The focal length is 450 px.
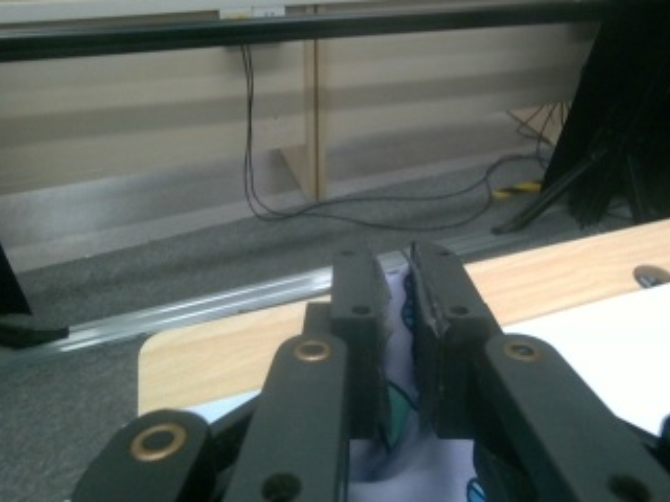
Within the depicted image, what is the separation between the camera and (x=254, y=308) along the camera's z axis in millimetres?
1273

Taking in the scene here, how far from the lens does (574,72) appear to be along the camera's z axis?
1676 mm

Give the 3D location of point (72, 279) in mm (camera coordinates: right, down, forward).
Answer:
(-758, 82, 1321)

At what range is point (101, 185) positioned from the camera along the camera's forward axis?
1650 mm

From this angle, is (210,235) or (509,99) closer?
(210,235)

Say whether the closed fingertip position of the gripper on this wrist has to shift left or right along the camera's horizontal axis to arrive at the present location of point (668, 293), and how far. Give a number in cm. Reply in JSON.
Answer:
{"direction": "right", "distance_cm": 32.9}

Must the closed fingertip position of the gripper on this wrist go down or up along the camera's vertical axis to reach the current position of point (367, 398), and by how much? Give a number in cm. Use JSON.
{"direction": "down", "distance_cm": 2.0}

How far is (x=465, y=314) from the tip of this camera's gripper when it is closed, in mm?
35

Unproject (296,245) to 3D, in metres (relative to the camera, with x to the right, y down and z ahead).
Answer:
(-0.123, -0.017, 1.464)

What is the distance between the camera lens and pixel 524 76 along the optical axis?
1606 millimetres

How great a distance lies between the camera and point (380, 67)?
138.6 centimetres

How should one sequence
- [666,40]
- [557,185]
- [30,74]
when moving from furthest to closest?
[557,185], [666,40], [30,74]

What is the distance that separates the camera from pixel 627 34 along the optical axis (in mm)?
1142

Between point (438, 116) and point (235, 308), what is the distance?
37.74 inches

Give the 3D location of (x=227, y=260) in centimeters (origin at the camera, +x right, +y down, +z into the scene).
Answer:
(-33.1, 2.9, 140.4)

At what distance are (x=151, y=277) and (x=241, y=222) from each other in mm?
342

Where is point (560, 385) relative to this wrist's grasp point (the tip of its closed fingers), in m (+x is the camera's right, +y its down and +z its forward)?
(0.017, 0.012, -0.051)

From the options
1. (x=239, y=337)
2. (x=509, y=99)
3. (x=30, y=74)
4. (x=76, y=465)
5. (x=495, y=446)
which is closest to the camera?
(x=495, y=446)

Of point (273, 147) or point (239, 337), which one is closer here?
point (239, 337)

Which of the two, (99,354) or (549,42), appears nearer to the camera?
(99,354)

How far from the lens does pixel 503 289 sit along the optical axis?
0.48 metres

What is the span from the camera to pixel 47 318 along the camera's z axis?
1213mm

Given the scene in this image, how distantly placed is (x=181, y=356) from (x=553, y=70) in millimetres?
1724

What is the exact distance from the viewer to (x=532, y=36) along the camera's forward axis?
1508 mm

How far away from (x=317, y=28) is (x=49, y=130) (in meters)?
0.74

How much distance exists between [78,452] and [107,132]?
77.7 cm

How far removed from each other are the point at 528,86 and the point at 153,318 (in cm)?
149.6
